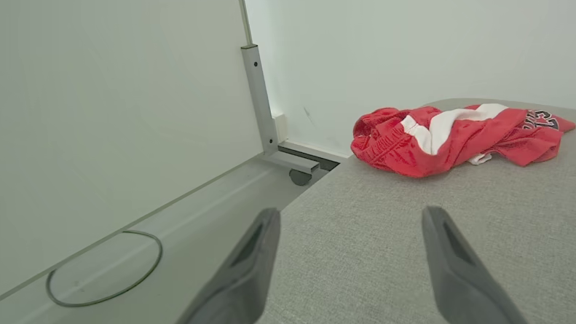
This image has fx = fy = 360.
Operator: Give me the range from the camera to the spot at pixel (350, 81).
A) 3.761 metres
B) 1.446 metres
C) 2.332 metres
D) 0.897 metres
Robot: D
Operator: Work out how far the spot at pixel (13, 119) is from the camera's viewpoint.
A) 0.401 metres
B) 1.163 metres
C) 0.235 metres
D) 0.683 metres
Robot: D
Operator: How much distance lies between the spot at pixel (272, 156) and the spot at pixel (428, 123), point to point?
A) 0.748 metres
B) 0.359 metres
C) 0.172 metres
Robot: A
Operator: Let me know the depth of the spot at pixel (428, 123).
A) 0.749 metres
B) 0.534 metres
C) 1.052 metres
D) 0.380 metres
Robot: D
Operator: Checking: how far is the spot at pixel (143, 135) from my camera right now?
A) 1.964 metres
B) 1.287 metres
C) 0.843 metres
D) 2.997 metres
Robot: C
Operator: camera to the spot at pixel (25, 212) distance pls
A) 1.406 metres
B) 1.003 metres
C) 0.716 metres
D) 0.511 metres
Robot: C
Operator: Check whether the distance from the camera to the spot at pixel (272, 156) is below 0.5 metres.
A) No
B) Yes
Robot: A
